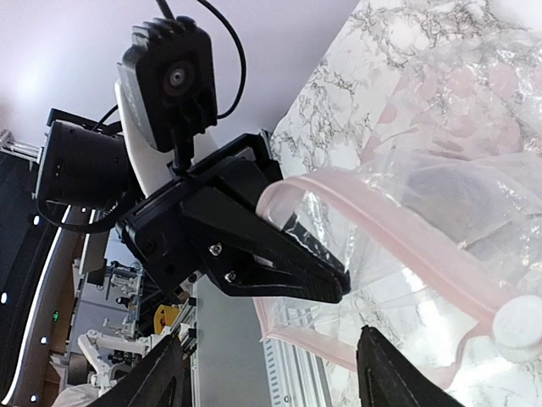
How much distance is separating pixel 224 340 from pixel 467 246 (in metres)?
0.548

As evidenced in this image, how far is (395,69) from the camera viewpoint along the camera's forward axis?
1.145 ft

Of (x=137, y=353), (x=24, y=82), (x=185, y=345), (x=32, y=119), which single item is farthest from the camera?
(x=137, y=353)

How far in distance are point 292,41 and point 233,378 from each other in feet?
2.418

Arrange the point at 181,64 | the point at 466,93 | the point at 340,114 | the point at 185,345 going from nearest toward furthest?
the point at 181,64, the point at 466,93, the point at 340,114, the point at 185,345

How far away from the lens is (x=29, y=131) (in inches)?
24.81

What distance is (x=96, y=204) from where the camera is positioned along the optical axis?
18.0 cm

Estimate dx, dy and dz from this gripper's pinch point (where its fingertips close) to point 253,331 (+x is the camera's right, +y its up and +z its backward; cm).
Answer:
(-2.0, -18.7, -40.8)

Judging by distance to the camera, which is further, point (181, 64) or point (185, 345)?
point (185, 345)

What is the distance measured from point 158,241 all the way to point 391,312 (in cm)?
24.3

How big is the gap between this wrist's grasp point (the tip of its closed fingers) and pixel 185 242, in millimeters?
75

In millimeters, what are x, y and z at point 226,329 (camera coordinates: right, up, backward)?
(-84, -288, -611)

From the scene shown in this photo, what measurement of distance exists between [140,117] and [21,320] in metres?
4.505

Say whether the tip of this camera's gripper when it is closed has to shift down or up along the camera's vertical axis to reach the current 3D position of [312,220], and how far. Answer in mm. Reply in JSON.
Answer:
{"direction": "up", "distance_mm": 44}

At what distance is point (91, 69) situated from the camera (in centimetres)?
56.5

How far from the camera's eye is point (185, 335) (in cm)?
81.6

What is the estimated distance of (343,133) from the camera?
1.410 ft

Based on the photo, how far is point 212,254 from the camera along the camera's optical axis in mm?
142

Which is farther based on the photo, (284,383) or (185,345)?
(185,345)

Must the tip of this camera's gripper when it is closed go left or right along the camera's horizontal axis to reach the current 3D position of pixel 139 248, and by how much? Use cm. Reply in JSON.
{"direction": "left", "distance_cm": 6.2}

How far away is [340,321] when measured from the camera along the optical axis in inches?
12.84

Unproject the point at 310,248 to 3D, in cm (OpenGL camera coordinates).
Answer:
(1.9, -1.9, -11.7)

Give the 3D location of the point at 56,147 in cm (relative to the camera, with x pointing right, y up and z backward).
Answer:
(-13.1, 3.3, -15.0)

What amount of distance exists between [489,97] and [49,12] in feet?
2.658

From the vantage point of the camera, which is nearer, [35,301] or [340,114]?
[340,114]

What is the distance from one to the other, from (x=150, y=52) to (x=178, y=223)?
8.1 centimetres

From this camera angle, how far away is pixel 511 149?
0.189 metres
